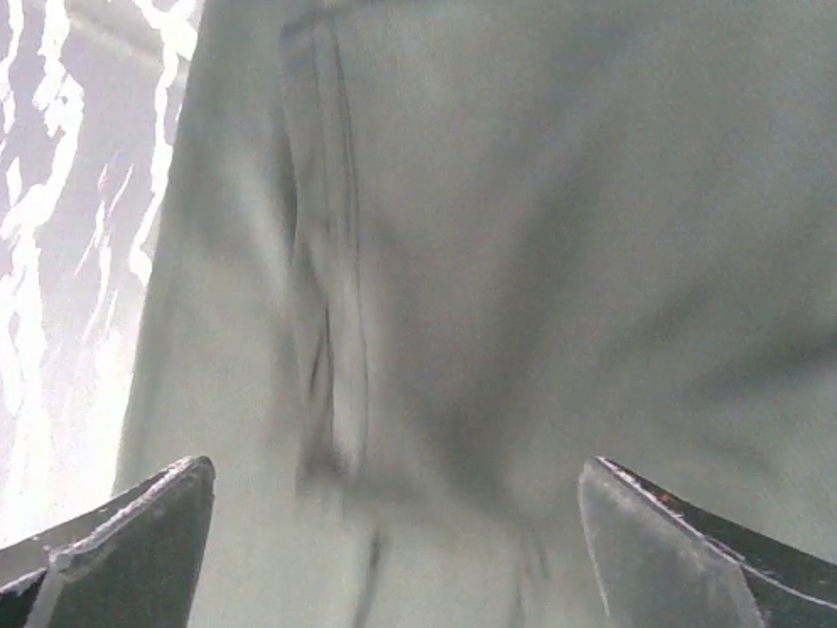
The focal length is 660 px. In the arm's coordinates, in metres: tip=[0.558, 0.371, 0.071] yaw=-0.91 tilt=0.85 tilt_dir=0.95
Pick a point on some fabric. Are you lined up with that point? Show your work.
Fabric: pixel (502, 228)
Where the gripper would land if lowered vertically: (445, 443)
Error right in the image ≈ 0.017 m
Error up in the image ≈ 0.060 m
Image right, in the arm's axes = (cos(yaw), sin(yaw)) = (cos(-0.91), sin(-0.91)) = (0.614, -0.790)
Image up, in the arm's axes = (-sin(yaw), cos(yaw)) = (0.790, 0.614)
Move = error right × image right + error up × image up = 0.017 × (0.614, -0.790) + 0.060 × (0.790, 0.614) = (0.058, 0.023) m
New position = tip + move = (0.558, 0.371) + (0.058, 0.023) = (0.616, 0.394) m
Length of the move = √(0.058² + 0.023²) = 0.062 m
Lined up (within 0.02 m)? 0.062 ≥ 0.02, so no
